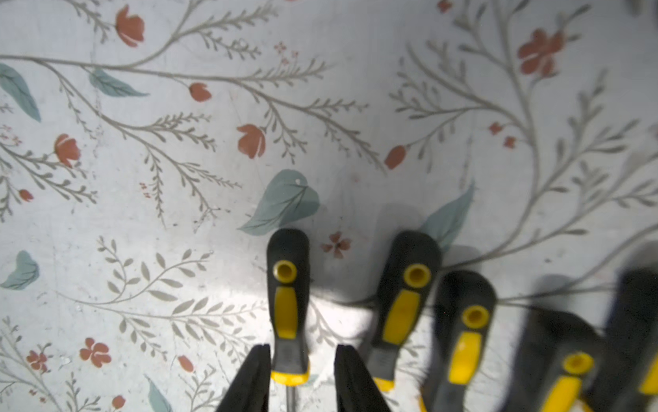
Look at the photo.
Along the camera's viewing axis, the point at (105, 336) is 12 cm out.
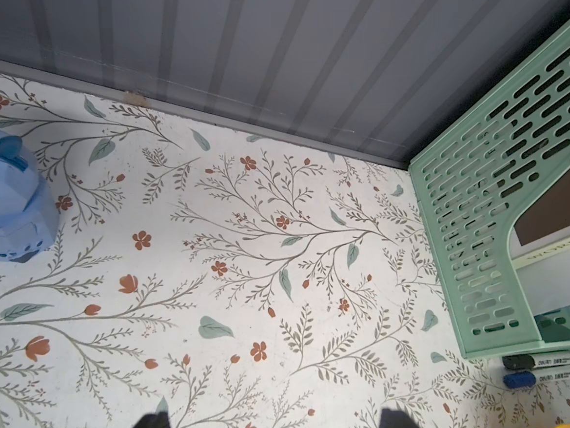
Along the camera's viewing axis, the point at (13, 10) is 30 cm out.
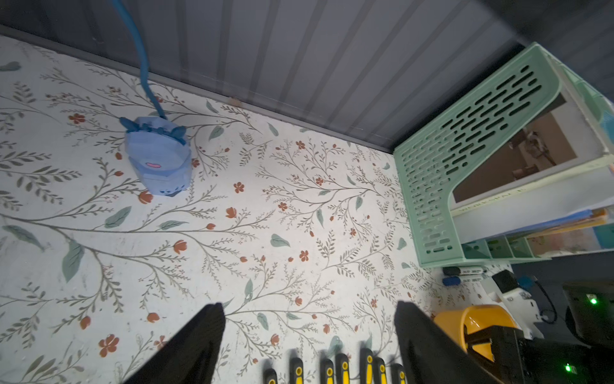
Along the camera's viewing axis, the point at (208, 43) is 32 cm out.
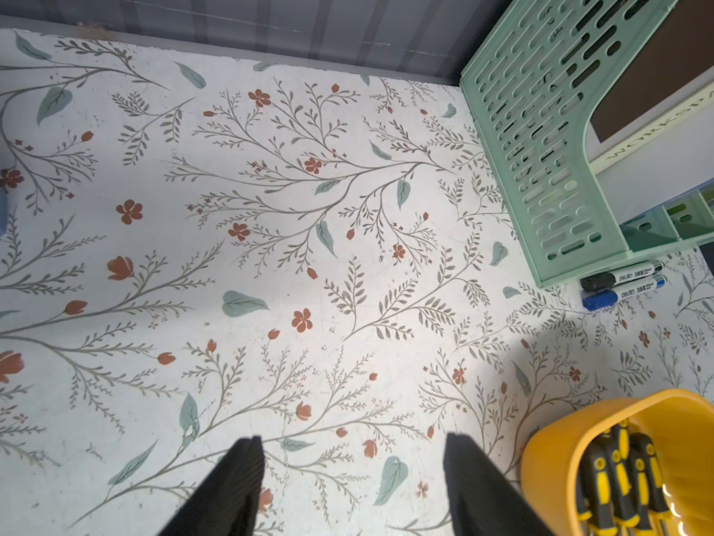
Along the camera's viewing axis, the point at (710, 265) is 48 cm out.
